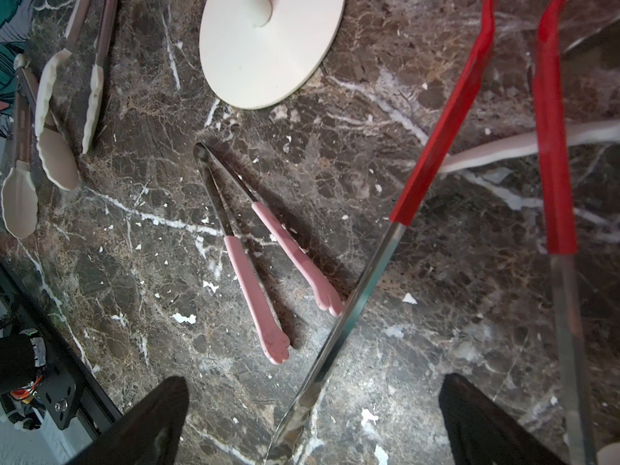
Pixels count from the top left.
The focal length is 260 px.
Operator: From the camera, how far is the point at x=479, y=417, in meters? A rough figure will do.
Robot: Looks like 0.07 m.
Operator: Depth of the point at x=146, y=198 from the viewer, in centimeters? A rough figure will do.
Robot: Approximately 28 cm.
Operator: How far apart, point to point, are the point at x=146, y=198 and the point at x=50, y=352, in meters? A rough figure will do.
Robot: About 0.24 m.
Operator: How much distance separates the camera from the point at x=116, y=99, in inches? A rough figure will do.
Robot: About 12 in from the camera.
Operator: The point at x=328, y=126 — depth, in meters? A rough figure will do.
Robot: About 0.19 m from the camera.
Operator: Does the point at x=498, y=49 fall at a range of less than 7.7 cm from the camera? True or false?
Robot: false
